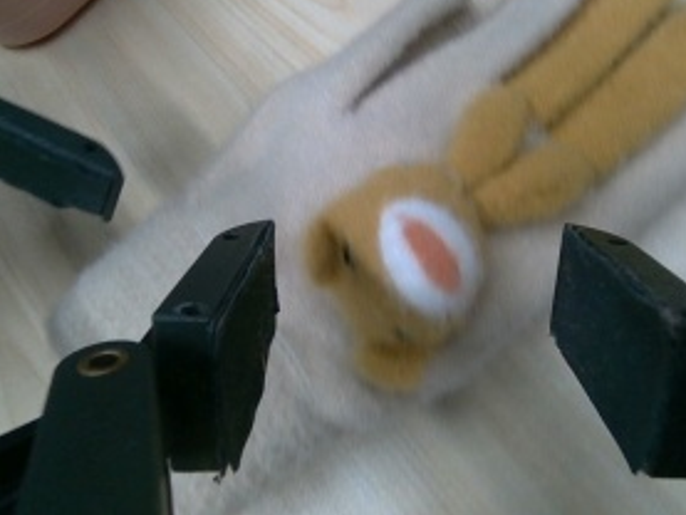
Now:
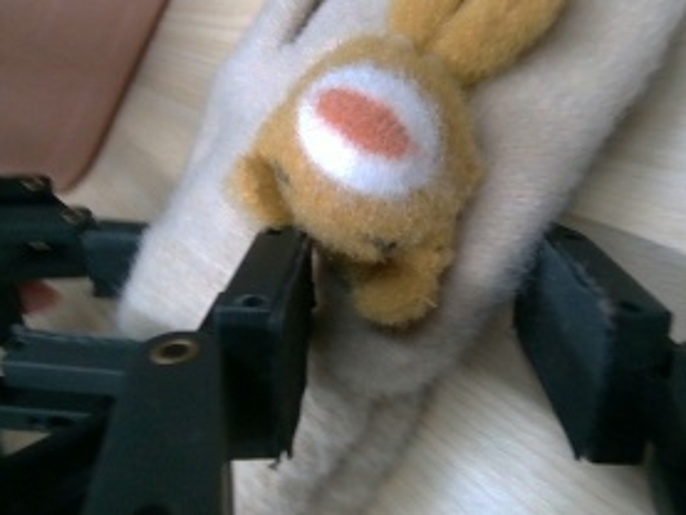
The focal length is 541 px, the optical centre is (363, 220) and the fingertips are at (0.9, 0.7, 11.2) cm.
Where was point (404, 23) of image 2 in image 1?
[461, 165]
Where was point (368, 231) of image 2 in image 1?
[403, 329]
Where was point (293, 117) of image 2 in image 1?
[376, 221]
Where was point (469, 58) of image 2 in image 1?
[496, 214]
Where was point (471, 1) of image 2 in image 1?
[512, 172]
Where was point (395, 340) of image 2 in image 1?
[377, 396]
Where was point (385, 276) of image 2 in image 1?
[390, 353]
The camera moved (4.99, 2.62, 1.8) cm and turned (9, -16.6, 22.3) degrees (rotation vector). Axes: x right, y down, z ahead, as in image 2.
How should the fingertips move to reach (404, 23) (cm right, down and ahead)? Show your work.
In image 1: (461, 165)
Lens distortion: small
Without the rotation = (461, 165) rotated by (-9, 16.6, -22.3) degrees = (616, 179)
Disparity in x = 616 - 404 = 212 px
Pixels from centre = 616 - 363 = 253 px
Depth = (focal length · move right - pixels from centre · move ahead) / disparity = (541 · 4.99 - 253 · 1.8) / 212 = (2699.59 - 455.4) / 212 = 2244.19 / 212 = 10.6 cm
Right of the camera = (x - centre x) · depth / focal length = (404 - 363) · 10.6 / 541 = 0.8 cm
Down from the camera = (y - centre y) · depth / focal length = (23 - 220) · 10.6 / 541 = -3.9 cm
From the fingertips = (right, down, depth) - fingertips = (0.8, -3.9, 10.6) - (0.9, 0.7, 11.2) = (-0.1, -4.6, -0.6) cm
Would the fingertips close on that exact spot? no
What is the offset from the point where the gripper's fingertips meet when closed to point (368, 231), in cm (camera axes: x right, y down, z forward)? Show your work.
In image 1: (403, 329)
Lens distortion: small
Without the rotation = (403, 329) rotated by (-9, 16.6, -22.3) degrees = (633, 373)
Disparity in x = 633 - 368 = 265 px
Pixels from centre = 633 - 363 = 270 px
Depth = (focal length · move right - pixels from centre · move ahead) / disparity = (541 · 4.99 - 270 · 1.8) / 265 = (2699.59 - 486) / 265 = 2213.59 / 265 = 8.4 cm
Right of the camera = (x - centre x) · depth / focal length = (368 - 363) · 8.4 / 541 = 0.1 cm
Down from the camera = (y - centre y) · depth / focal length = (231 - 220) · 8.4 / 541 = 0.2 cm
From the fingertips = (right, down, depth) - fingertips = (0.1, 0.2, 8.4) - (0.9, 0.7, 11.2) = (-0.8, -0.5, -2.8) cm
Would the fingertips close on that exact spot? maybe
